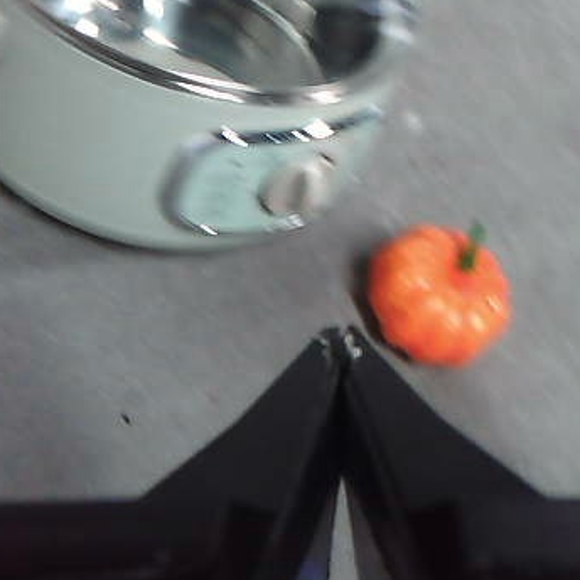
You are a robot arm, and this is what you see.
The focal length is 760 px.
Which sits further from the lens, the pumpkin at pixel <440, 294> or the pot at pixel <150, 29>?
The pot
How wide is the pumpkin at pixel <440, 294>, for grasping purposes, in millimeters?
About 86 millimeters
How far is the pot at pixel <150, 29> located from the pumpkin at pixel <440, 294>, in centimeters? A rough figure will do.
About 27 centimeters
